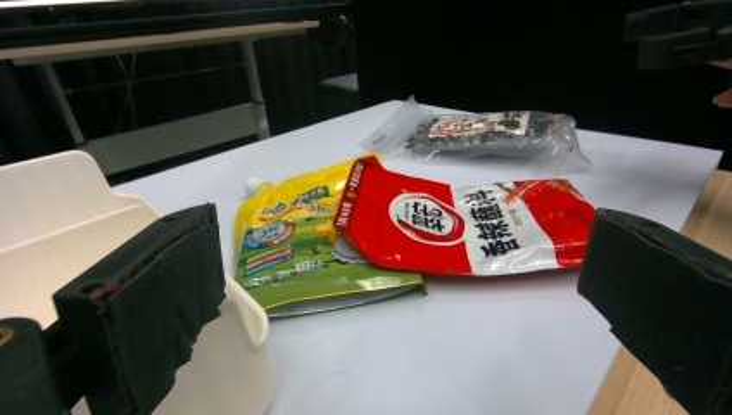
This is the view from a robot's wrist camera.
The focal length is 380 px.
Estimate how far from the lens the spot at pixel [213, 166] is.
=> Depth: 0.483 meters.
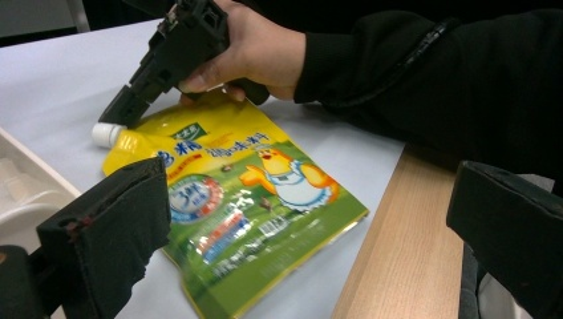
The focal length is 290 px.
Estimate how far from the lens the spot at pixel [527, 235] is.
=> Depth: 0.065 meters.
